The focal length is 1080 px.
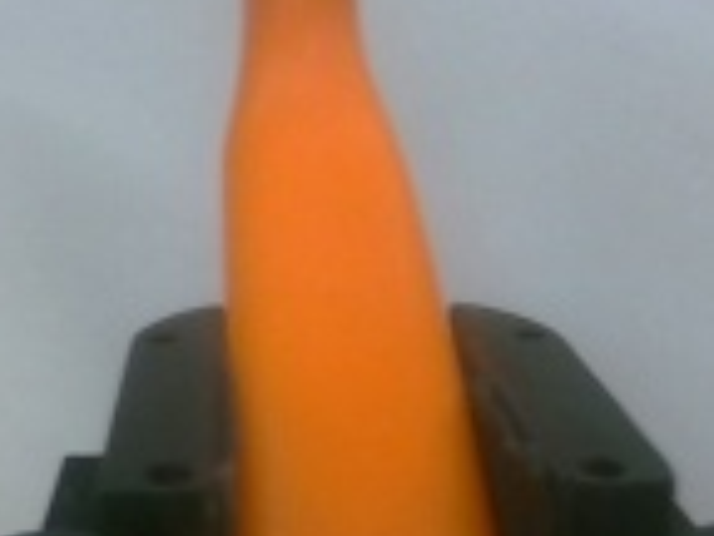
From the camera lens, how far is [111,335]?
7.46 inches

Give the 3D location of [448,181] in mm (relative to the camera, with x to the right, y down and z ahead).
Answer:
(18, -18, 228)

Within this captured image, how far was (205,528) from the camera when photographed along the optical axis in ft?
0.243

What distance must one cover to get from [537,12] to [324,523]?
0.216 meters

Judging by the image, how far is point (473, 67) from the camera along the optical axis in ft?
0.846

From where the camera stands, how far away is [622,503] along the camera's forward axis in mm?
74

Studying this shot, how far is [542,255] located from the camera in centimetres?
21.4

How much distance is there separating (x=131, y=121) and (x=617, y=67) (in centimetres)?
11.4

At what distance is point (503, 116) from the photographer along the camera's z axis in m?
0.245

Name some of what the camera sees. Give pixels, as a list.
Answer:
- orange handle (334,354)

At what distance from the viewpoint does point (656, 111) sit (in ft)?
0.820

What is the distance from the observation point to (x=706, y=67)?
0.264 meters

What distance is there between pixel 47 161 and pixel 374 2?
0.318 ft

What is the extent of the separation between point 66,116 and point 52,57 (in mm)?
24

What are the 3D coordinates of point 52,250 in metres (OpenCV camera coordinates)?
(-0.059, -0.003, 0.204)
